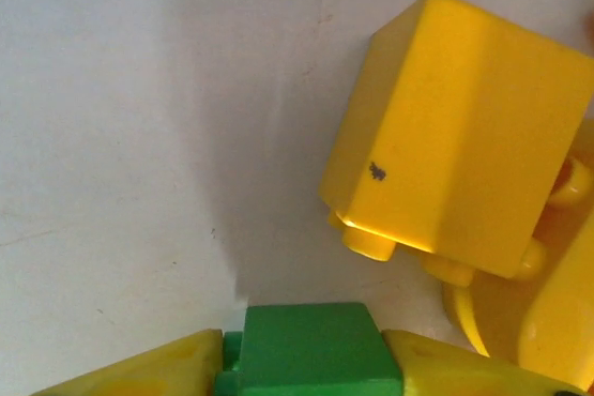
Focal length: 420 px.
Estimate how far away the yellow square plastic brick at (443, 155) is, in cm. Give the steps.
True size ≈ 3.7 cm
Endpoints: (406, 244), (502, 19)
Size in pixels = sqrt((502 - 406)^2 + (244 - 19)^2) = 245 px
Depth = focal length * true size / size in pixels = 420 * 3.7 / 245 = 6.3 cm
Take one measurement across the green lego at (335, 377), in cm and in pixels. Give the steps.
True size ≈ 3.5 cm
Endpoints: (216, 377), (401, 377)
Size in pixels = 401 - 216 = 185 px
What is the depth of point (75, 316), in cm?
9.6
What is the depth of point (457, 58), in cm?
6.4
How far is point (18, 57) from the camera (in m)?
0.086
